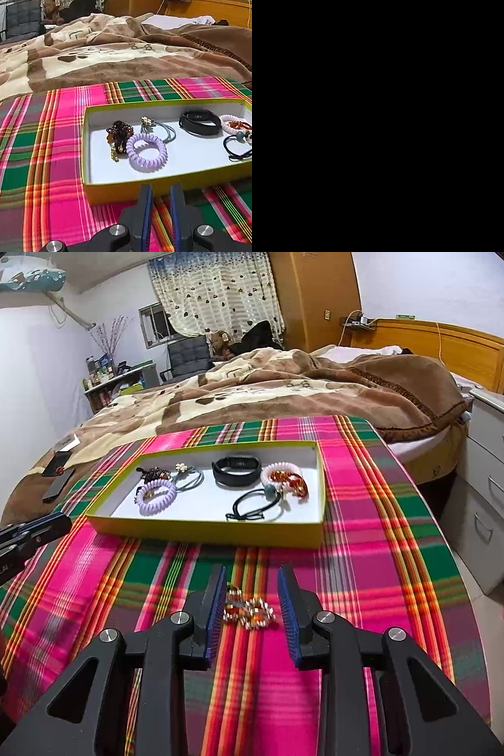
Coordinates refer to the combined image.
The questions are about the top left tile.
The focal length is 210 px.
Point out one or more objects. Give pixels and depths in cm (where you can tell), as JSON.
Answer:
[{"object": "plaid-covered table", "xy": [31, 170], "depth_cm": 24.0}, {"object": "black band", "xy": [199, 121]}, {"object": "black hair tie", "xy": [241, 148]}, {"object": "purple coil tie", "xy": [147, 152]}, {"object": "brown blanket", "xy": [98, 52], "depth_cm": 86.5}, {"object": "yellow-walled tray", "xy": [193, 182], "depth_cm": 20.1}]

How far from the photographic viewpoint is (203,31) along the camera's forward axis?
95.7cm

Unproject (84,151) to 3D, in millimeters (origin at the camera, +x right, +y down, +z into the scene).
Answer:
(-48, 28, 233)

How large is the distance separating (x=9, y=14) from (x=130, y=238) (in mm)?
2674

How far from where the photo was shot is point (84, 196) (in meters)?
0.209

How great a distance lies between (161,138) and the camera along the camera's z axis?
0.940 feet

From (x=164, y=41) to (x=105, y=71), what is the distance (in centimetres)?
56.0

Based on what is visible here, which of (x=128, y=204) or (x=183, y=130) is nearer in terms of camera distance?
(x=128, y=204)

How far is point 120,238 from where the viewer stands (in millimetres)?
73

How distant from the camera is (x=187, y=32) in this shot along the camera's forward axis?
101.9 centimetres

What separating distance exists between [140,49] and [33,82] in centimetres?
56.0

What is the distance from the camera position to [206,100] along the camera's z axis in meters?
0.327

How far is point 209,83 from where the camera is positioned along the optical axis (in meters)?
0.473

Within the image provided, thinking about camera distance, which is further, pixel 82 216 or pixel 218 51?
pixel 218 51

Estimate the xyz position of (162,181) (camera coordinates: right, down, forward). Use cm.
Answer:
(3.4, 5.3, 19.1)

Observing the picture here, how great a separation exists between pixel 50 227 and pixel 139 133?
178 mm

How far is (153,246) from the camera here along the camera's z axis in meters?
0.159

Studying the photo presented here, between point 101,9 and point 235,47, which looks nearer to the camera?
point 235,47
